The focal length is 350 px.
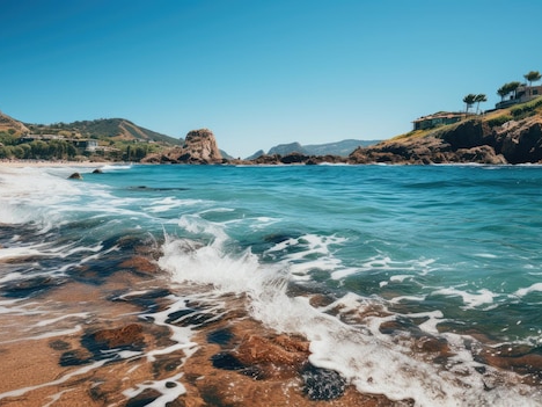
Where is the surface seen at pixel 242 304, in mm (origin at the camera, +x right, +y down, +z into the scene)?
(-457, 1607, 5643)

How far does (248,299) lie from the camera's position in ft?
19.1

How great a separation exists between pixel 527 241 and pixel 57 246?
12.7 m

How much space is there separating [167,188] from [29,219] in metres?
15.4

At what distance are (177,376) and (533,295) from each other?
19.6 feet

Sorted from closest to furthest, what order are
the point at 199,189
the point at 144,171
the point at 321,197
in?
1. the point at 321,197
2. the point at 199,189
3. the point at 144,171

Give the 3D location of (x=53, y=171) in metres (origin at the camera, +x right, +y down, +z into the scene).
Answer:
(-32.22, -4.80, 51.81)

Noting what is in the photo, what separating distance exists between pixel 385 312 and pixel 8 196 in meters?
20.3

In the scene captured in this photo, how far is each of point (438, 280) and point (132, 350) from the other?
5.62 meters

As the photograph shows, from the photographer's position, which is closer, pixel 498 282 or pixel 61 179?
pixel 498 282

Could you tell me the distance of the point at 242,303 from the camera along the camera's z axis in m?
5.69

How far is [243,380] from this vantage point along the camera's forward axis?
3.40 meters

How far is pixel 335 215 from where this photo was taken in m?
14.9

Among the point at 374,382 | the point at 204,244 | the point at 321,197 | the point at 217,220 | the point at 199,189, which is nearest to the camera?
the point at 374,382

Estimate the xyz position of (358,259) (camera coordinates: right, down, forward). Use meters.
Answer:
(2.05, 1.31, 8.41)

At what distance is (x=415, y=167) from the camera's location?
6520 cm

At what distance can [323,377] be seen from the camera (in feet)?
11.5

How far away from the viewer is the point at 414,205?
59.2ft

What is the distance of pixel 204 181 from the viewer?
3778 cm

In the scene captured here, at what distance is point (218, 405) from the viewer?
303 centimetres

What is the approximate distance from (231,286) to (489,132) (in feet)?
291

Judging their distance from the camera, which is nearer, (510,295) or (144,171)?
(510,295)
